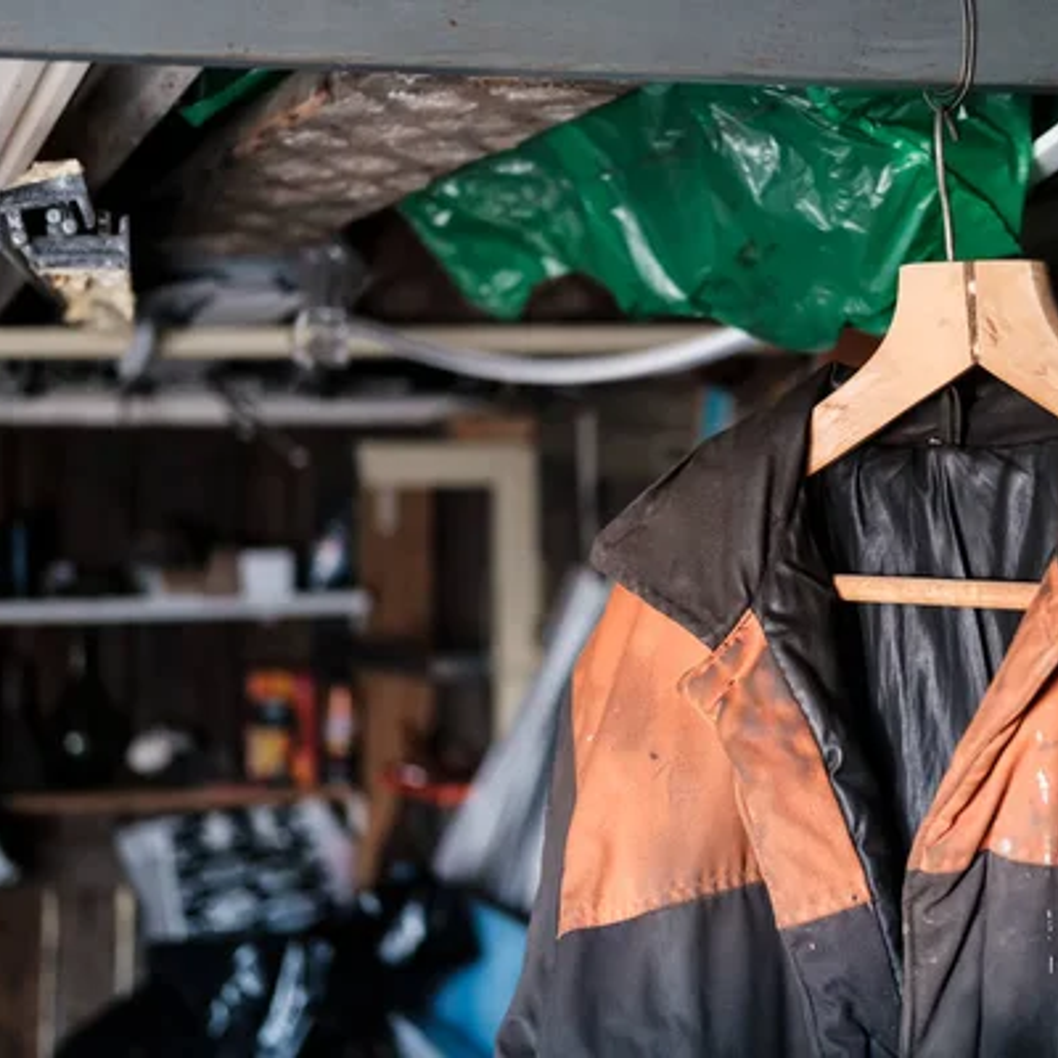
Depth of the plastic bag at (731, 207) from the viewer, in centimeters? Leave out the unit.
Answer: 170.2
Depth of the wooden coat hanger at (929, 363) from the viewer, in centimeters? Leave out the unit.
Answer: 140.3
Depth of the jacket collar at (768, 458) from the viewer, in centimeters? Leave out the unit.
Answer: 143.5
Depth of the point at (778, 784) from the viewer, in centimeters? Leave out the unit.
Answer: 138.8
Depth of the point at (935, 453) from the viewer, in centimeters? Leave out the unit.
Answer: 153.2
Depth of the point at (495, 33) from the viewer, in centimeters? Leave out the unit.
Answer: 122.0
